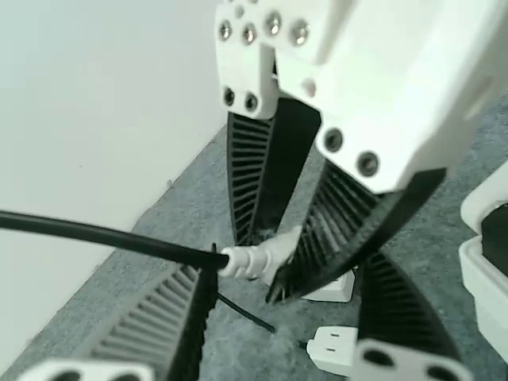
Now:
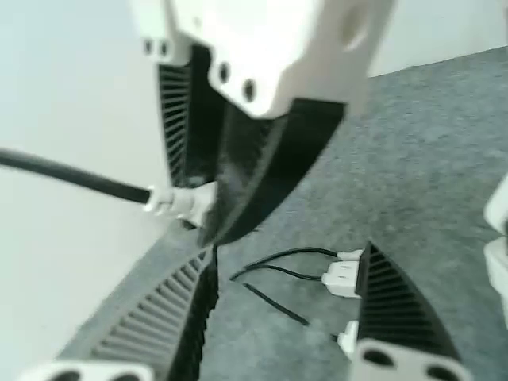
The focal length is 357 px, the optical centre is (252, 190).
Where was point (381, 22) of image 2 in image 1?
moved
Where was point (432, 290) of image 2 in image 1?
hidden
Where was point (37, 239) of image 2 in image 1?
out of view
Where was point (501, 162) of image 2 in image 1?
[468, 159]
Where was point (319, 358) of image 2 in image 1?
[285, 367]
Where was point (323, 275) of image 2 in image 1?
hidden
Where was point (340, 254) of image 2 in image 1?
hidden
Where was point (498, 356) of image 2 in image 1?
[469, 361]
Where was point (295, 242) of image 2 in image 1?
hidden
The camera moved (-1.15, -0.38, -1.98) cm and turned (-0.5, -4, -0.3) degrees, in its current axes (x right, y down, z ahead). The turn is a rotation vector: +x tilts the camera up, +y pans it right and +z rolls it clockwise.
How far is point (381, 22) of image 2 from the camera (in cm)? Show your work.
Match in image 1: it moved, so can't triangulate
Depth by eye: about 8.1 cm
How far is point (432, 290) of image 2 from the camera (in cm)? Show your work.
Match in image 1: hidden, so can't triangulate
Depth by eye: about 29.7 cm
